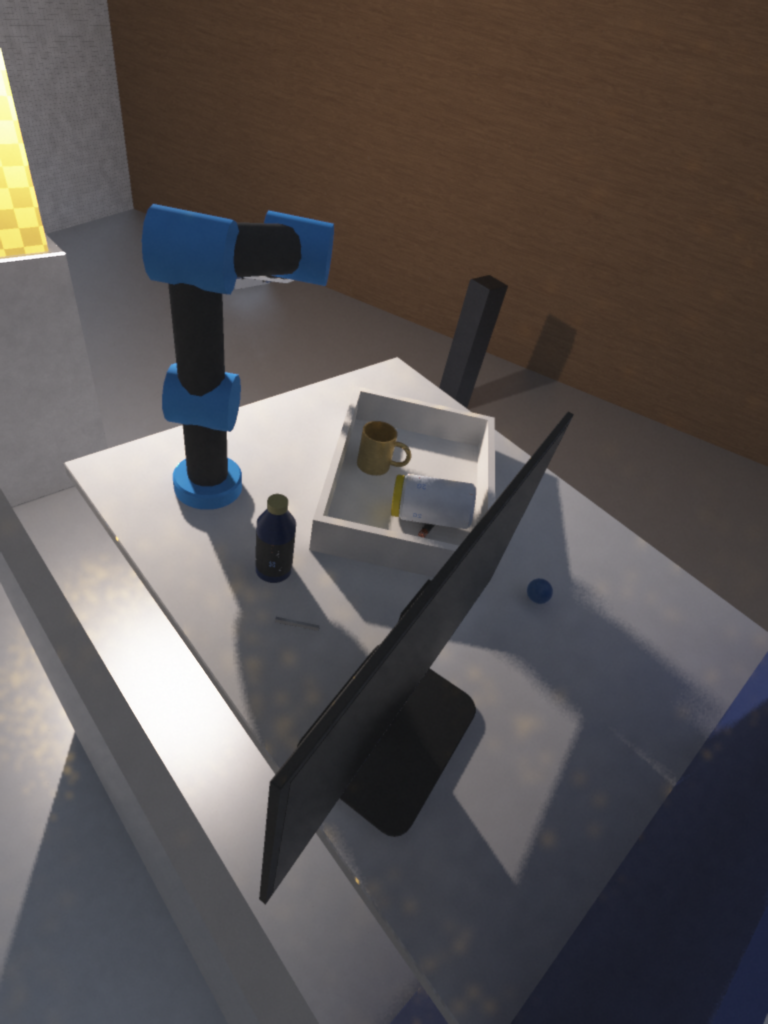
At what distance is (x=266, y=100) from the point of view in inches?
125.05

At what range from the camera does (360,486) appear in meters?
1.080

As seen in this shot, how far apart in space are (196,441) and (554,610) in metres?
0.649

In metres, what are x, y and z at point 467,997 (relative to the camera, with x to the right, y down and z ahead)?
(0.085, 0.496, 0.579)

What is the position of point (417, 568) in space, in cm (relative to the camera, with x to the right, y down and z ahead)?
(5.6, 9.5, 94.9)

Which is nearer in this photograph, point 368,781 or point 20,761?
point 368,781

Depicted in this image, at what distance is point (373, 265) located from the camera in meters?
3.467

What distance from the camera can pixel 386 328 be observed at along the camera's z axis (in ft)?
11.339

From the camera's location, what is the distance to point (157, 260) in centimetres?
68.3

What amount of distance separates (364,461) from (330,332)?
242.2 cm

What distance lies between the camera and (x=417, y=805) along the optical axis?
2.266 feet

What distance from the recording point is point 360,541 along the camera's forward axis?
92.1 centimetres

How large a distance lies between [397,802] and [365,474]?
1.965 ft

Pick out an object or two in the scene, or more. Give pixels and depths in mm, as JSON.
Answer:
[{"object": "ball", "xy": [539, 591], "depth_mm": 931}, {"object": "monitor", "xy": [381, 690], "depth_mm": 455}]

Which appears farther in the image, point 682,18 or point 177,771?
point 682,18

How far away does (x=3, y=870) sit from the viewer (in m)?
1.313

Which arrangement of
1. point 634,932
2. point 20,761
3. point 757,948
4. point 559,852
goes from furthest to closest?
point 20,761 → point 559,852 → point 634,932 → point 757,948

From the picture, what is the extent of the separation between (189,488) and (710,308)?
2.847m
